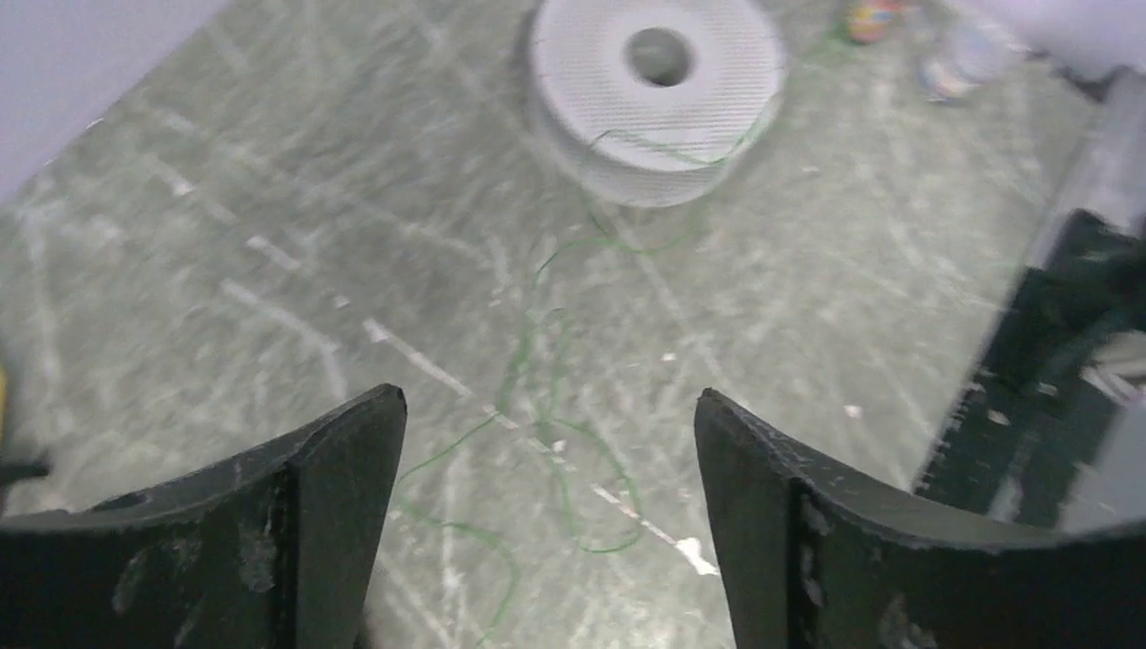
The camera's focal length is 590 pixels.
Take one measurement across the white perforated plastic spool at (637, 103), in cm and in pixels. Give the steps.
Actual span ≈ 20.8 cm
Edges: (529, 103), (779, 103)
Span in the image = 779 - 529 = 250 px
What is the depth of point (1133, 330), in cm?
45.5
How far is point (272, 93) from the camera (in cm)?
48.3
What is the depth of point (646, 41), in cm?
47.6
